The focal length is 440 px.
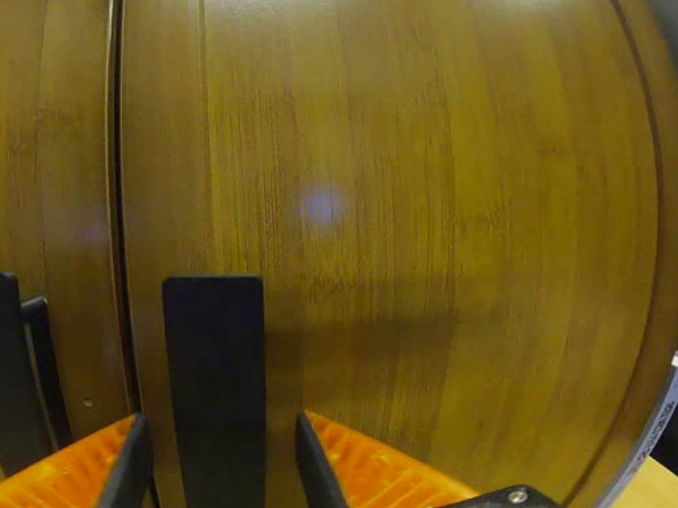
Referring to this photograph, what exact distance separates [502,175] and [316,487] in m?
0.14

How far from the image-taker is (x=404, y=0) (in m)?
0.14

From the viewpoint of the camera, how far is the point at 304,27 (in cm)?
13.6

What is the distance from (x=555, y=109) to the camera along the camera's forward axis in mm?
154

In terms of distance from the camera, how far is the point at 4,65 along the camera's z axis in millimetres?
118

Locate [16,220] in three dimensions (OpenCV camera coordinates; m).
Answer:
(-0.124, -0.014, 0.130)

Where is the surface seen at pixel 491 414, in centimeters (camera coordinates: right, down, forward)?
(7.4, 8.1, 17.3)

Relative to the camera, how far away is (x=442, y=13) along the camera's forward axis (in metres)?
0.14

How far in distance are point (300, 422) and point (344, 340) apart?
38mm

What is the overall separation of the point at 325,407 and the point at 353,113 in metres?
0.13

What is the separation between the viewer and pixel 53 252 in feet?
0.44

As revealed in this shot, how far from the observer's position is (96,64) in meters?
0.13

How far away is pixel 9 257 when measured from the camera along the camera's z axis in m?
0.13

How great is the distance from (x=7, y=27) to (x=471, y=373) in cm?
26.1

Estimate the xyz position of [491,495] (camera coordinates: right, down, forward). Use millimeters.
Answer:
(41, 63, 81)

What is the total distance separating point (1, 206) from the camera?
12.8 cm

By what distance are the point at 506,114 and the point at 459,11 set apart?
51 millimetres

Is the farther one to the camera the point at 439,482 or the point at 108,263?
the point at 108,263

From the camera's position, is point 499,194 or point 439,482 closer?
point 439,482

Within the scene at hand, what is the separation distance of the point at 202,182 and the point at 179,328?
5.8 cm
